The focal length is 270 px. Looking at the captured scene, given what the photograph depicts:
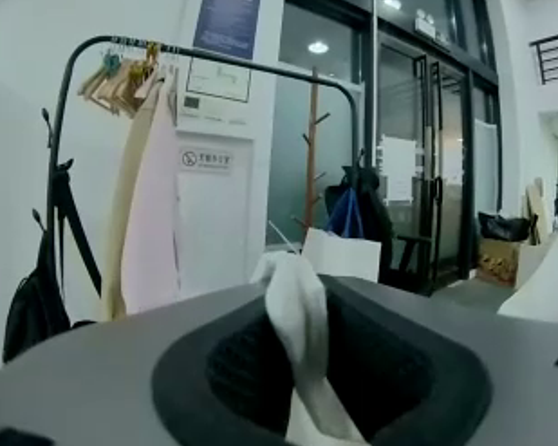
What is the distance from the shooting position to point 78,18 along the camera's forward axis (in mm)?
867

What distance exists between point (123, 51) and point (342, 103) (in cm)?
162.6

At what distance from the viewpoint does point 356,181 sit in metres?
1.08

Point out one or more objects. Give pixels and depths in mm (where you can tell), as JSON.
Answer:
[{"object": "black bag", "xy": [37, 291]}, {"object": "rail", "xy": [213, 58], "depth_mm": 799}]

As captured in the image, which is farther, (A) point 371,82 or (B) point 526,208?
(B) point 526,208

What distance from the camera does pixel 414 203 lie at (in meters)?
2.42

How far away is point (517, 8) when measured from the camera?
8.941 feet

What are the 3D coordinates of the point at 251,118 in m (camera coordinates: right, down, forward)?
(-0.142, -0.507, 1.277)

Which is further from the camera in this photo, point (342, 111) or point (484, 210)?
point (484, 210)

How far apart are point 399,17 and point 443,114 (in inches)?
44.86

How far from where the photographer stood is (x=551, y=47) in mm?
2741

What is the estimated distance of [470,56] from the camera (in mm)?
2443

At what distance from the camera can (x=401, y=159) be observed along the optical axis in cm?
225.1

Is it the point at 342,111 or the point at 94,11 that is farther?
the point at 342,111

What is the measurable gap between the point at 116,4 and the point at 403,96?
236.3 centimetres

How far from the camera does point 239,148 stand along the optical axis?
130.0 cm

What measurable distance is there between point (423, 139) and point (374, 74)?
89.7cm

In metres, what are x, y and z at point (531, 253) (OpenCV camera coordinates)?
(2.714, 0.522, 2.376)
